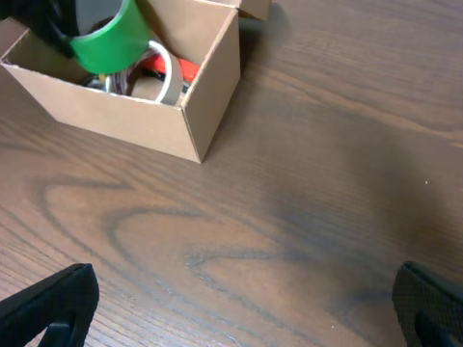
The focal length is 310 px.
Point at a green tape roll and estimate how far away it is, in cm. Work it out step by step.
Position in the image: (109, 49)
Opposite edges: (83, 66), (143, 19)
Size in pixels = √((143 - 83)² + (66 - 19)²) = 76 px
Real size ≈ 7.7 cm
Distance = focal length · real size / size in pixels = 310 · 7.7 / 76 = 31.4 cm
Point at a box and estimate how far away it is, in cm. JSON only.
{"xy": [193, 24], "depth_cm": 35.1}
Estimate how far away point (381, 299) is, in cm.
28.0
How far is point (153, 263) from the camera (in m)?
0.301
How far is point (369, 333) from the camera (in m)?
0.269
